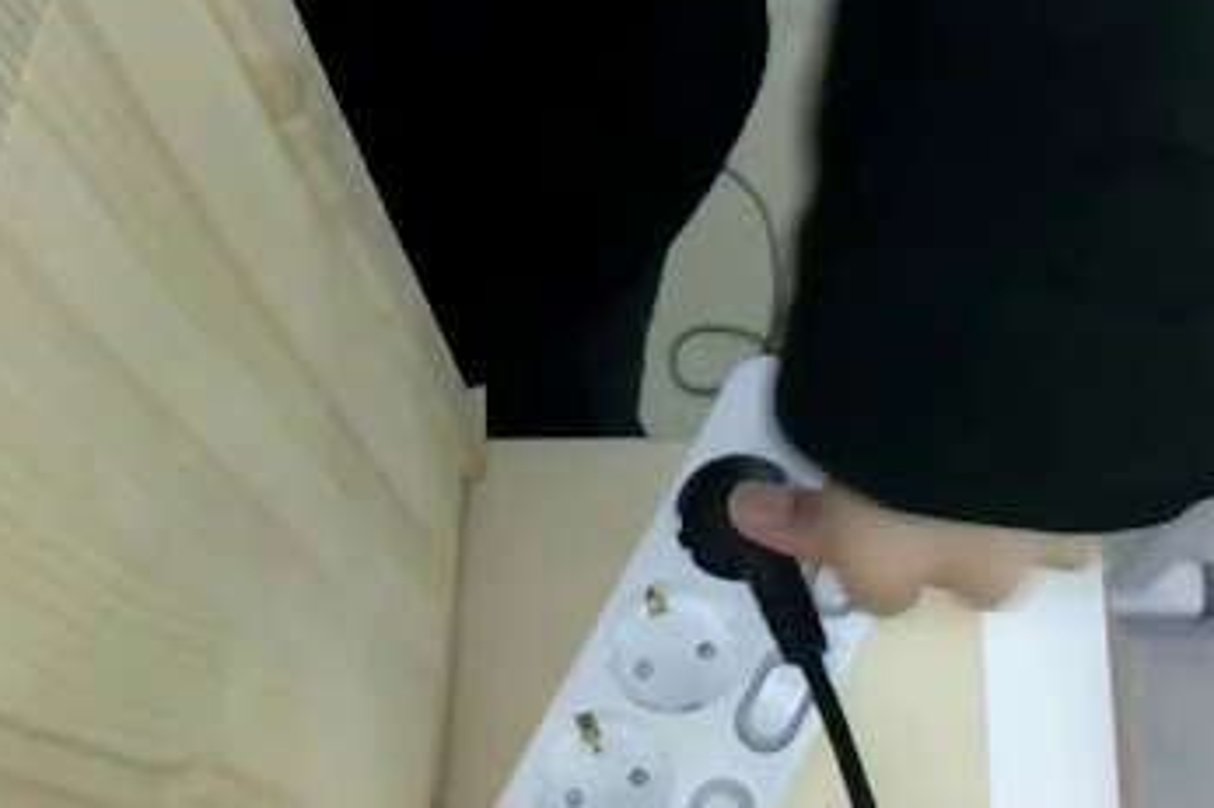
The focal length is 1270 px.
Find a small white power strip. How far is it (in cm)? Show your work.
Position in the image: (662, 725)
Opposite edges: (603, 609), (813, 721)
Span in the image = sqrt((813 - 603)**2 + (721 - 609)**2) = 238 px
Real span ~ 6.6 cm
Distance from the camera = focal length * real span / span in the image = 1270 * 6.6 / 238 = 35.2 cm
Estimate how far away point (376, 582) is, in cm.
30.2
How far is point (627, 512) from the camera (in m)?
0.397
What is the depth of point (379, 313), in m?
0.297
